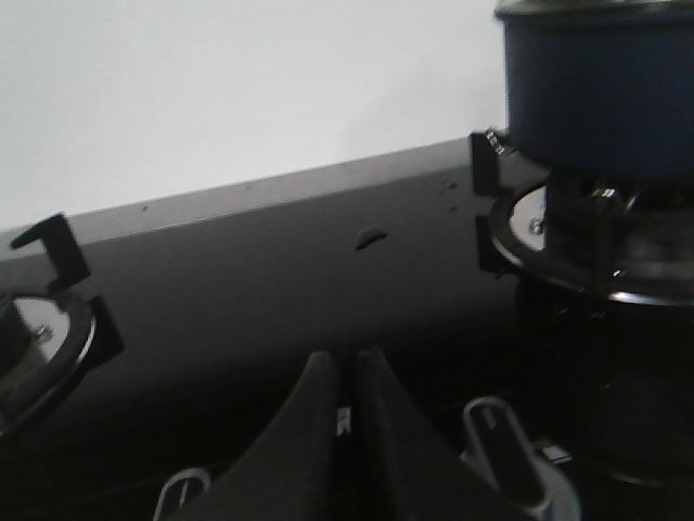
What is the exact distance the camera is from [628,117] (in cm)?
24.5

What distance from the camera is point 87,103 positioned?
490mm

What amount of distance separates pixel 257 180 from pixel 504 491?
0.444m

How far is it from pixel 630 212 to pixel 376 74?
0.318 metres

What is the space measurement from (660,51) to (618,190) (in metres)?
0.073

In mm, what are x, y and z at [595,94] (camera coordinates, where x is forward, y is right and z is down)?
(248, 114, -66)

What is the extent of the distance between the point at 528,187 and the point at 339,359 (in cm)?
22.3

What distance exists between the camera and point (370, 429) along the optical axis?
8.5 centimetres

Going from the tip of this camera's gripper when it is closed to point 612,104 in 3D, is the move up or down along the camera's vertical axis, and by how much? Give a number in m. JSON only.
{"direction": "up", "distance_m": 0.094}

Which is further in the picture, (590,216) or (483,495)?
(590,216)

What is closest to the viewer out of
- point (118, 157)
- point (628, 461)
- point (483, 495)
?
point (483, 495)

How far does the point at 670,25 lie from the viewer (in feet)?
0.716

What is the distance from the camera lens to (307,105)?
0.531 metres

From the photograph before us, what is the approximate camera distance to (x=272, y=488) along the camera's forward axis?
0.066 m

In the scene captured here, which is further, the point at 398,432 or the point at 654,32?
the point at 654,32

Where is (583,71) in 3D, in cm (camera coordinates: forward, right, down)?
(24.6, 10.8, -7.7)

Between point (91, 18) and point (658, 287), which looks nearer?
point (658, 287)

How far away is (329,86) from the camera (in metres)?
0.527

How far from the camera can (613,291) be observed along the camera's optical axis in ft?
0.914

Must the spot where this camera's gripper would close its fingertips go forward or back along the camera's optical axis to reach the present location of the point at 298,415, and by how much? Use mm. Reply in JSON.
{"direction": "back", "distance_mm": 32}

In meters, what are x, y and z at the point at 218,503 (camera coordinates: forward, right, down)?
(0.062, -0.015, 0.030)

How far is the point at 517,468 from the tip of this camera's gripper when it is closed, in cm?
7.1

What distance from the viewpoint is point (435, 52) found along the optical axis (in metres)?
0.534

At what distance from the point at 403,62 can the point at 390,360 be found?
1.154 ft

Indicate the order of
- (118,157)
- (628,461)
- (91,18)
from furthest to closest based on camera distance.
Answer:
(118,157) > (91,18) > (628,461)

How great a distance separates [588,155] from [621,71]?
0.043 m

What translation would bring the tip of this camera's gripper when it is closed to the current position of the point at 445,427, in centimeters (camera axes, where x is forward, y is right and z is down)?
(11.4, 4.2, 4.8)
